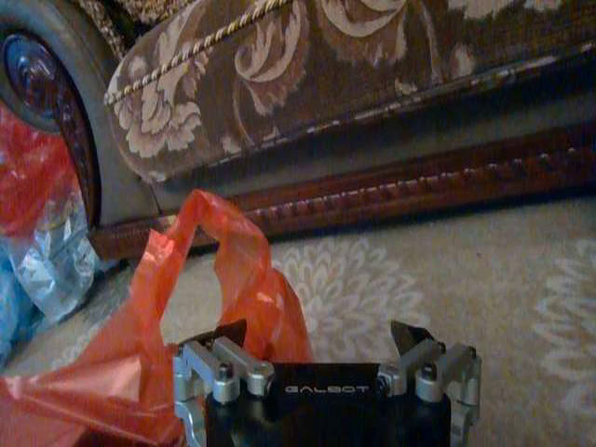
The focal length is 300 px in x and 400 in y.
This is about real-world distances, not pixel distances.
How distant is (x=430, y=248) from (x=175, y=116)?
1.854 ft

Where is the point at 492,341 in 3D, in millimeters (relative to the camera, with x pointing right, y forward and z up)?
(313, 492, -138)

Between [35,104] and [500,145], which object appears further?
[35,104]

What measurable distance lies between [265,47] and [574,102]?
1.694 feet

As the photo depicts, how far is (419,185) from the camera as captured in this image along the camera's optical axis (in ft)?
2.002

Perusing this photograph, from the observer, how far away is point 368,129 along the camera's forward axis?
59.1 centimetres

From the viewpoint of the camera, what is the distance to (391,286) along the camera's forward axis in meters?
0.634

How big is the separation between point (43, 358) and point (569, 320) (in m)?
1.190

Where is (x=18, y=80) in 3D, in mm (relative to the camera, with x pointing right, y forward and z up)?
(-645, 687, 254)

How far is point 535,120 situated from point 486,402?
1.217ft

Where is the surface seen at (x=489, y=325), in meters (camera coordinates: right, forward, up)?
(0.320, 0.510, -0.123)

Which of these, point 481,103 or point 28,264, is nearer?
point 481,103

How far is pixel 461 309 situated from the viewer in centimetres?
54.7

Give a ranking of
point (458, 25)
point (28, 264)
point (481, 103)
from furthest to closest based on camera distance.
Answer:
point (28, 264) > point (481, 103) > point (458, 25)

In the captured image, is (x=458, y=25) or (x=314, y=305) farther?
(x=314, y=305)

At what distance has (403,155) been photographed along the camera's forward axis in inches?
23.77

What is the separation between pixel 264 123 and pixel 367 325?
34.4cm

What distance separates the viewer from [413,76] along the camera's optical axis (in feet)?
1.472

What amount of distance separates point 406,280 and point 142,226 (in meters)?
0.685

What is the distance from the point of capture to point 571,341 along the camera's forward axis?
454 millimetres

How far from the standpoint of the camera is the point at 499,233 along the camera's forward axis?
24.85 inches

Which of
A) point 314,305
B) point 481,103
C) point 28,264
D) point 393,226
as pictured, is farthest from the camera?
point 28,264

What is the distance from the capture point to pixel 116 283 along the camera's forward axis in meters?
0.966
